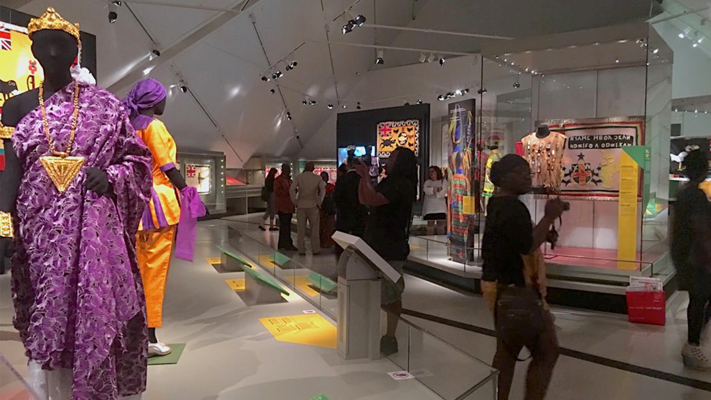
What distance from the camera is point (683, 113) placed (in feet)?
15.8

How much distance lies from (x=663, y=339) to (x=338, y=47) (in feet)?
28.1

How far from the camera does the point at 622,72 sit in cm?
563

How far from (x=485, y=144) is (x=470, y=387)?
4.24 metres

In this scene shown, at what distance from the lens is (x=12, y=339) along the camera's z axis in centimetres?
308

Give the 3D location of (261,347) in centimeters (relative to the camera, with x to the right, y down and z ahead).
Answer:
(-59, 94, 312)

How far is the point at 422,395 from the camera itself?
2.47 m

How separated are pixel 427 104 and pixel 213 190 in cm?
649

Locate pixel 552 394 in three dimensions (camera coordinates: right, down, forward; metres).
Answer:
(1.10, 1.09, 2.76)

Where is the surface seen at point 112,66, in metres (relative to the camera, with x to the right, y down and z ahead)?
(-3.25, -1.79, 6.60)

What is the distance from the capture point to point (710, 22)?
395 cm

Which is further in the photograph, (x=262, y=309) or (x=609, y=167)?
(x=609, y=167)

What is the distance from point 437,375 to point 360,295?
0.65 meters

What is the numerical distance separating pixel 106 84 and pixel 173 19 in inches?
50.0

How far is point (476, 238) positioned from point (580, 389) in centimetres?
322

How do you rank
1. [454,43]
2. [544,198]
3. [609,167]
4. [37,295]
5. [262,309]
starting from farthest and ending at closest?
1. [454,43]
2. [609,167]
3. [262,309]
4. [544,198]
5. [37,295]

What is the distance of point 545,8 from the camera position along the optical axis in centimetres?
511

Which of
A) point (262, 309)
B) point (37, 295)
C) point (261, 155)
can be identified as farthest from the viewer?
point (261, 155)

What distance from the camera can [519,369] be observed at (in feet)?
6.86

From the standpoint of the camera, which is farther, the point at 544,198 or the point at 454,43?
the point at 454,43

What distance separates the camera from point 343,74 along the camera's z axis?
37.5ft

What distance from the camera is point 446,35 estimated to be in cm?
793

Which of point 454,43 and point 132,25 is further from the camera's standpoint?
point 454,43
